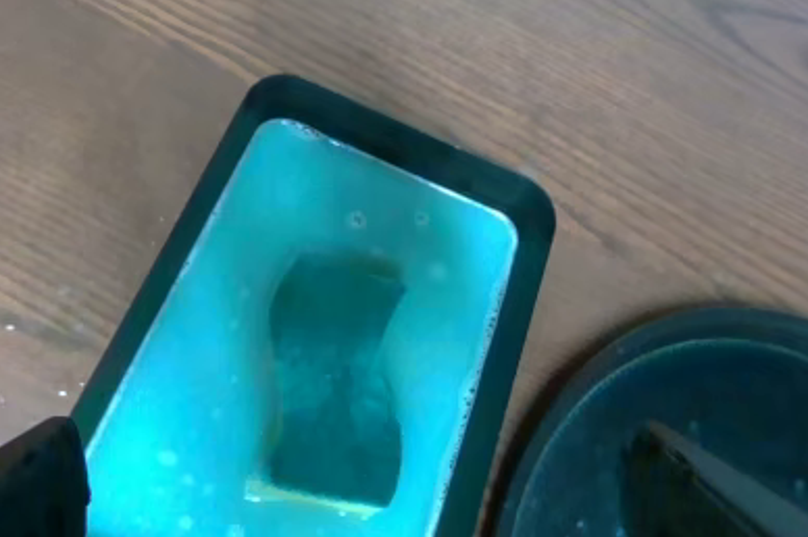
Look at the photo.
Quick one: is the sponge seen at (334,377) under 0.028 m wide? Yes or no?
No
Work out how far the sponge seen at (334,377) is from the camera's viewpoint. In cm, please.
33.0 cm
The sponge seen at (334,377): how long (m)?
0.116 m
